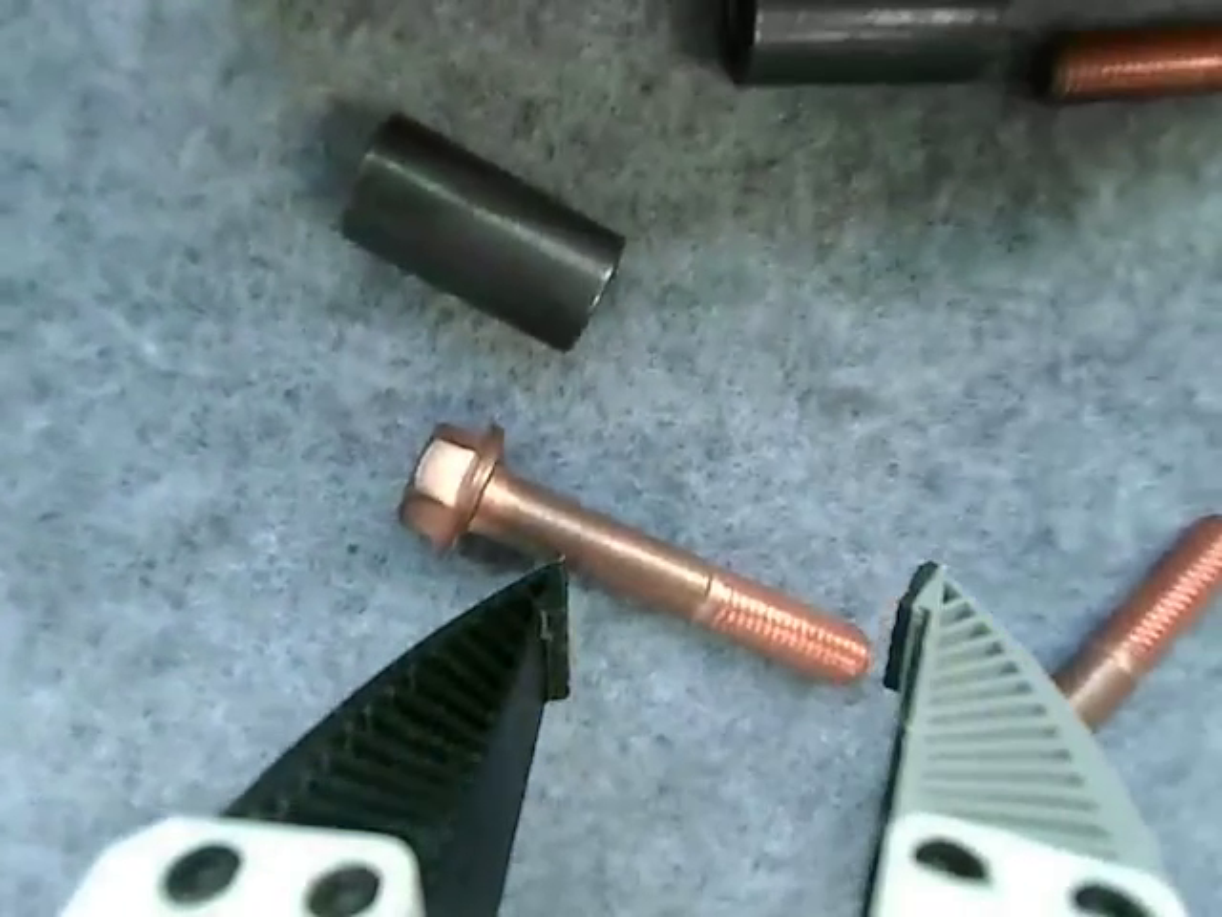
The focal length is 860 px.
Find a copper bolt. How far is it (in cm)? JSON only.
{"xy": [631, 560], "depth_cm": 12.4}
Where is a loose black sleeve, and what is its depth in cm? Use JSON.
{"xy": [484, 232], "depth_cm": 10.9}
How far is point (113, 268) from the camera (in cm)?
12.0
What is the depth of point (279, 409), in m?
0.125
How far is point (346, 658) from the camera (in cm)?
13.1
